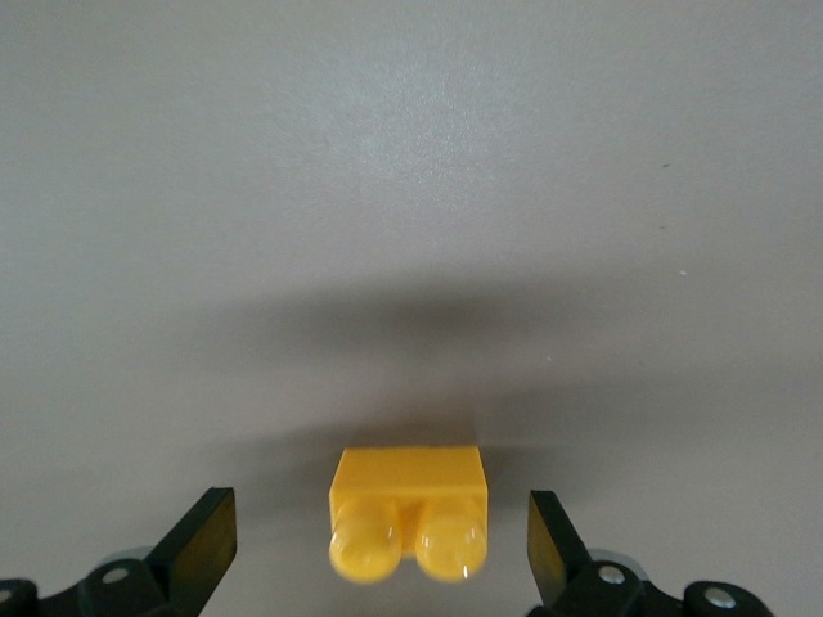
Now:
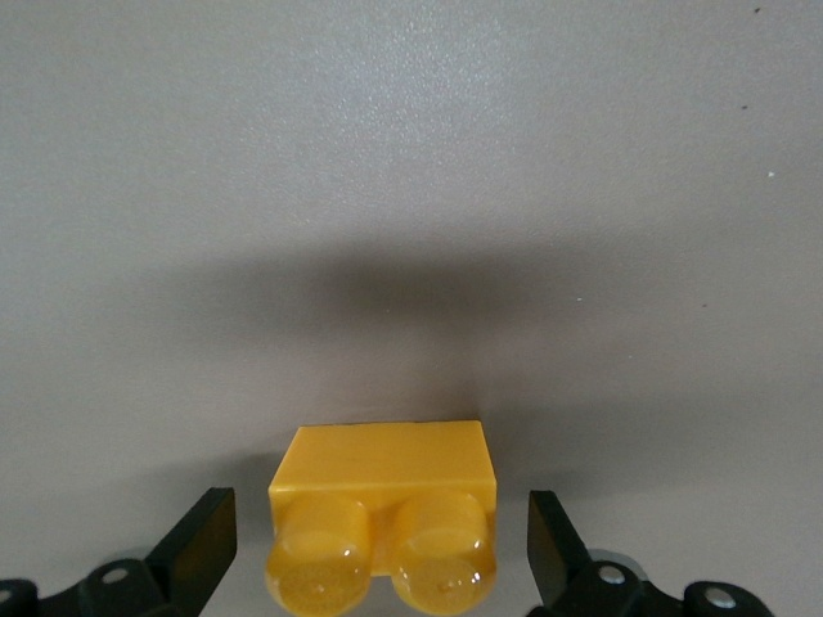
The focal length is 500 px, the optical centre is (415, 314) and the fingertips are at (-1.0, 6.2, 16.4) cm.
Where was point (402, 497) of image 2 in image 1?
[421, 500]
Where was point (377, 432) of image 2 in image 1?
[402, 454]
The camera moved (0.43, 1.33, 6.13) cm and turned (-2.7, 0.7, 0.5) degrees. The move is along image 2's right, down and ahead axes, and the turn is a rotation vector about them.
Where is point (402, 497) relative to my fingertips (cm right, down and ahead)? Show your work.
In image 1: (421, 500)
Lens distortion: small
Corrected for the turn = (421, 500) rotated by (2.7, -0.7, -0.5) degrees = (416, 474)
Parallax in y = 474 - 497 = -23 px
Pixels from centre = 474 - 314 = 160 px
Depth = (focal length * move down - pixels from centre * move ahead) / parallax = (500 * 1.33 - 160 * 6.13) / (-23) = (665 - 980.8) / (-23) = -315.8 / (-23) = 13.7 cm
Right of the camera = (x - centre x) * depth / focal length = (402 - 415) * 13.7 / 500 = -0.4 cm
Down from the camera = (y - centre y) * depth / focal length = (497 - 314) * 13.7 / 500 = 5.0 cm
Offset = (right, down, depth) - fingertips = (-0.4, 5.0, 13.7) - (-1.0, 6.2, 16.4) = (0.6, -1.2, -2.7) cm
Would closing now pinch that exact spot? maybe
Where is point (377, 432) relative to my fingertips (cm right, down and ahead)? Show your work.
In image 1: (402, 454)
Lens distortion: small
Corrected for the turn = (402, 454) rotated by (2.7, -0.7, -0.5) degrees = (397, 429)
Parallax in x = 397 - 377 = 20 px
Pixels from centre = 397 - 415 = -18 px
Depth = (focal length * move right - pixels from centre * move ahead) / parallax = (500 * 0.43 - (-18) * 6.13) / 20 = (215 - (-110.34)) / 20 = 325.34 / 20 = 16.3 cm
Right of the camera = (x - centre x) * depth / focal length = (377 - 415) * 16.3 / 500 = -1.2 cm
Down from the camera = (y - centre y) * depth / focal length = (432 - 314) * 16.3 / 500 = 3.8 cm
Offset = (right, down, depth) - fingertips = (-1.2, 3.8, 16.3) - (-1.0, 6.2, 16.4) = (-0.2, -2.4, -0.1) cm
Would closing now pinch that exact spot? no
